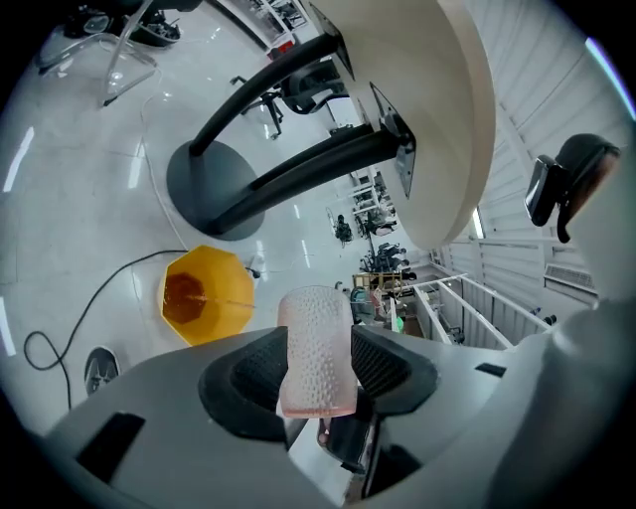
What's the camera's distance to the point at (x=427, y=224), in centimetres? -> 27.1 centimetres
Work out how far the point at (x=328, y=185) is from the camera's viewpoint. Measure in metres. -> 2.540 metres
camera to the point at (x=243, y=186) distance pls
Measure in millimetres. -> 755 millimetres
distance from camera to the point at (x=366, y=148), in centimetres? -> 29.5 centimetres
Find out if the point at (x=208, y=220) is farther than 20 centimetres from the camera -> Yep
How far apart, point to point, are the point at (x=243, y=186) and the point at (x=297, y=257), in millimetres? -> 605 millimetres
